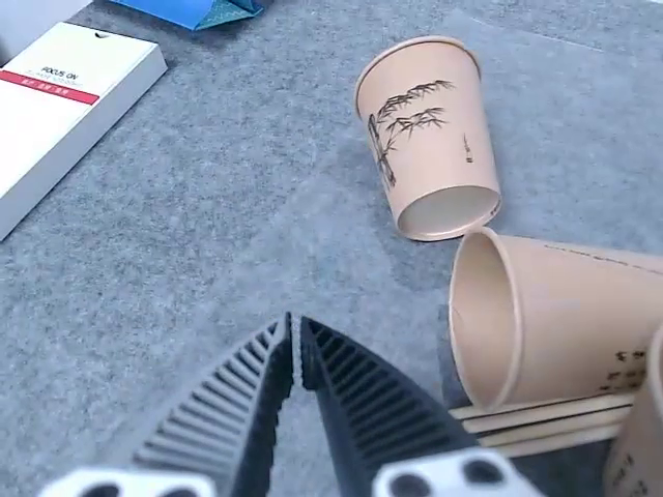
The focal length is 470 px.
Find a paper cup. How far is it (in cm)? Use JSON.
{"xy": [418, 93], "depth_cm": 23.3}
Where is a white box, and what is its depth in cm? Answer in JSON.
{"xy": [75, 82], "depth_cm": 32.9}
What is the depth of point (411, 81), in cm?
23.7
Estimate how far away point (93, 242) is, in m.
0.28
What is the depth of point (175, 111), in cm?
33.7
